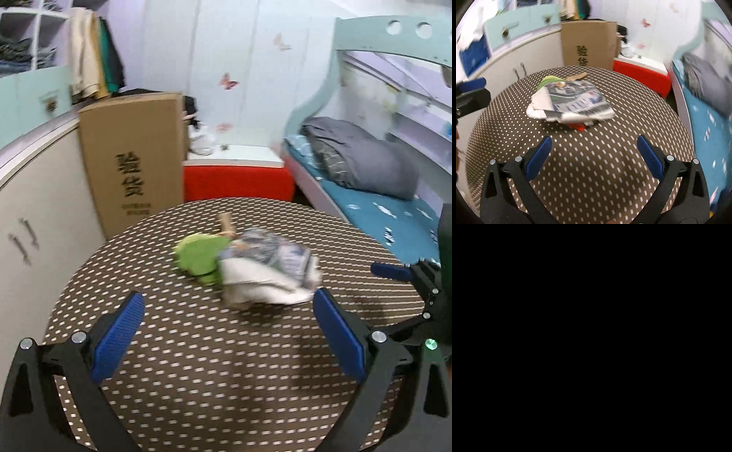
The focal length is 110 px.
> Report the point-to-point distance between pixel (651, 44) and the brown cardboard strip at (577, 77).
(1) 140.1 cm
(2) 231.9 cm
1
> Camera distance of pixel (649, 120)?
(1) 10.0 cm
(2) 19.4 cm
2
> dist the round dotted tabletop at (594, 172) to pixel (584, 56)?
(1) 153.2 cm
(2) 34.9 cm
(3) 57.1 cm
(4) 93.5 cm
4
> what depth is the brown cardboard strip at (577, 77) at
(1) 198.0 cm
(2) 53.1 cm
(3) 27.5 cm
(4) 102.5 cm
3
